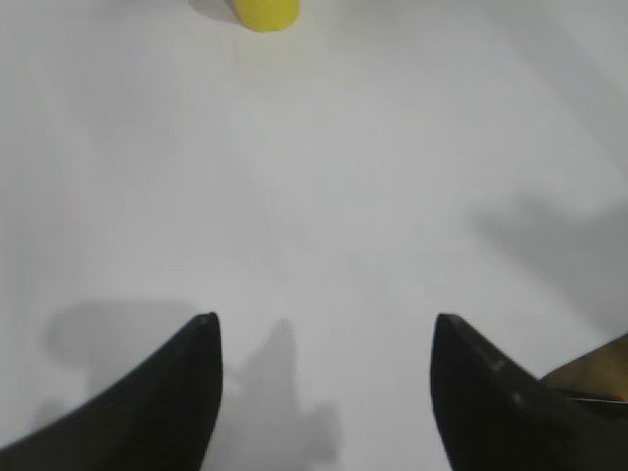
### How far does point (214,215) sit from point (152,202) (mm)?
41

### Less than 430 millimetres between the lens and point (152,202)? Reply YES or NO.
YES.

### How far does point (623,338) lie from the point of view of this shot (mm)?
256

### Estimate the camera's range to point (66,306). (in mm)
276

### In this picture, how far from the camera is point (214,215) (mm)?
298

